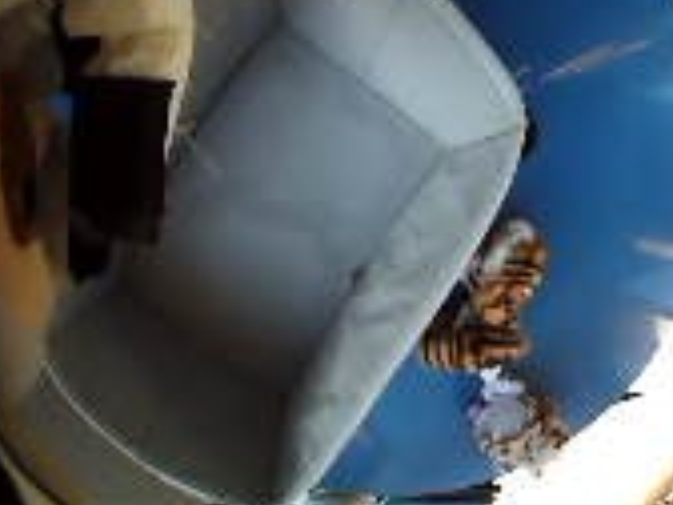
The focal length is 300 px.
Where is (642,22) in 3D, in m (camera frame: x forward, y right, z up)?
(0.213, 0.443, 0.368)

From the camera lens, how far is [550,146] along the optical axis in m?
0.281

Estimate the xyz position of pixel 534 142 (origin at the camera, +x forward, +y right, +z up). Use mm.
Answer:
(277, 217, 124)

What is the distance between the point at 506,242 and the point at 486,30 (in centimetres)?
24.8

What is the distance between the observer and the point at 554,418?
0.307 metres

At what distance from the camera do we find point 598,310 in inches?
12.99

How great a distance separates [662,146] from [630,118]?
0.098 metres

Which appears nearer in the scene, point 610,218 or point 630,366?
point 610,218

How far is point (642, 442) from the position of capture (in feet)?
4.880

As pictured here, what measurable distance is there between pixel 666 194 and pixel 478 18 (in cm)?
42.5

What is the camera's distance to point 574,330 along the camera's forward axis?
1.106ft

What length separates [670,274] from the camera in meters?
0.314

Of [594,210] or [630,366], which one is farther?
[630,366]

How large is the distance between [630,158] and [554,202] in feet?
0.542

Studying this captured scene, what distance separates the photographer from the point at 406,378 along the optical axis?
1.149ft

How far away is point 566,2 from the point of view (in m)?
0.230

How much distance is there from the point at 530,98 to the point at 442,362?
0.308 metres

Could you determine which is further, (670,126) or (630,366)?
(630,366)

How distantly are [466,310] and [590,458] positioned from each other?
8.091ft

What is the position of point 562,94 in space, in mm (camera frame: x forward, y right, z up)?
(264, 262, 194)

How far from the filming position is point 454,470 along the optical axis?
15.46 inches
